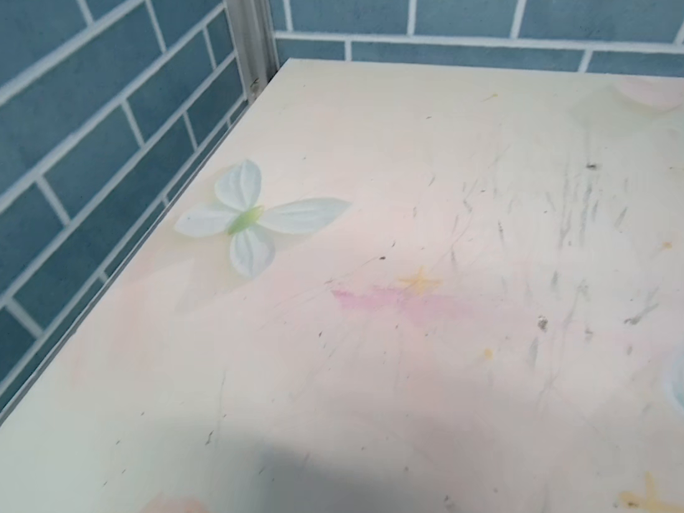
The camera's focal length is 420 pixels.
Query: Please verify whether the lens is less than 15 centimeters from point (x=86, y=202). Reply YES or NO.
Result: NO.
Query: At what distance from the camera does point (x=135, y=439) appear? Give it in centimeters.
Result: 18.9 centimeters.
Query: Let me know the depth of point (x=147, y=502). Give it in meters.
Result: 0.168 meters.
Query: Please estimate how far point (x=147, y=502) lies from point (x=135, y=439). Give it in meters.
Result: 0.031 meters.
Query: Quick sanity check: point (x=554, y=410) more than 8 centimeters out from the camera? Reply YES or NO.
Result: YES.
